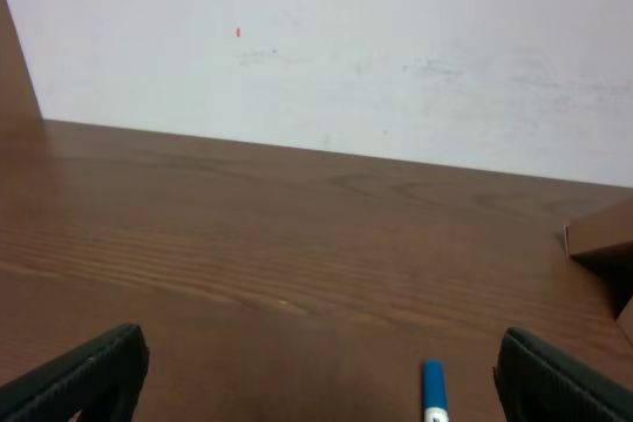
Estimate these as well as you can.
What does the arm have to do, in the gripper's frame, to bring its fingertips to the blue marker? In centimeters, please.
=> right 8.0, down 15.3 and forward 10.8
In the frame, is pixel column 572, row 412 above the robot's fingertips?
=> no
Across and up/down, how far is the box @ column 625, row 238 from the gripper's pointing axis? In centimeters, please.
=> right 27.9 and down 10.1
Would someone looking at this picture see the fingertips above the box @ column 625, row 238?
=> no
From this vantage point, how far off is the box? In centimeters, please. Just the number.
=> 34.4
